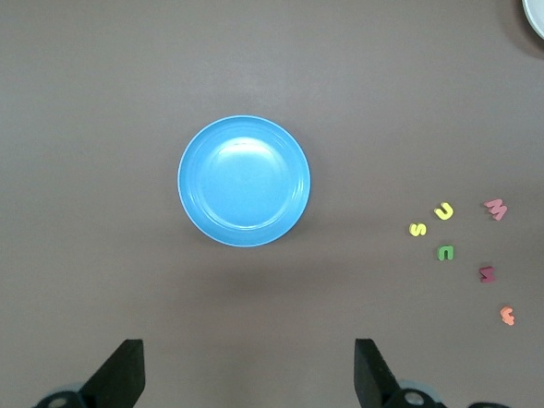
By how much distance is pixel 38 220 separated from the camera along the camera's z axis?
1.866 ft

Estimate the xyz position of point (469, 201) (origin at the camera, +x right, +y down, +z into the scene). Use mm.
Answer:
(317, -4, 571)

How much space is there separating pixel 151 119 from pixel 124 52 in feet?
0.34

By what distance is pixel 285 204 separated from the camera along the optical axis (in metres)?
0.56

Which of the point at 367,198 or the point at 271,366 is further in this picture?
the point at 271,366

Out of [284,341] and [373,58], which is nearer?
[373,58]

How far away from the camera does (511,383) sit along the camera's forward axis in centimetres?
62.2

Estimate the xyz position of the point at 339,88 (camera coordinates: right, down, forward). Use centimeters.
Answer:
(10.2, -17.5, 54.3)

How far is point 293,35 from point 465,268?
462mm

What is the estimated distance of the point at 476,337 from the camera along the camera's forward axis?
1.993ft

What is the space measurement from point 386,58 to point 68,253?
23.05 inches

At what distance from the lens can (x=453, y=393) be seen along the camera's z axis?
623mm

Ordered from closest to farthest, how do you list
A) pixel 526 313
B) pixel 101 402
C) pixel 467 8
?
pixel 101 402 → pixel 467 8 → pixel 526 313

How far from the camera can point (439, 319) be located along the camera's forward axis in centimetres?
60.2

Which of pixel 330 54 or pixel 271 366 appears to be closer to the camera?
pixel 330 54

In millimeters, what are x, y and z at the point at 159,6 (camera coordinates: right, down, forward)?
(-165, -288, 524)

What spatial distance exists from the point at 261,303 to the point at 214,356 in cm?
12.7

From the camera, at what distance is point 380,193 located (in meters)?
0.57

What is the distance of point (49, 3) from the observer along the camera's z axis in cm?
52.2

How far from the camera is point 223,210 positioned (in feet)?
1.84

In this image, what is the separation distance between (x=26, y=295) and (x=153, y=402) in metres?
0.28

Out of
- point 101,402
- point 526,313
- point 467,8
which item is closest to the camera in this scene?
point 101,402

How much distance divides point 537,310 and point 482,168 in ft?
0.89
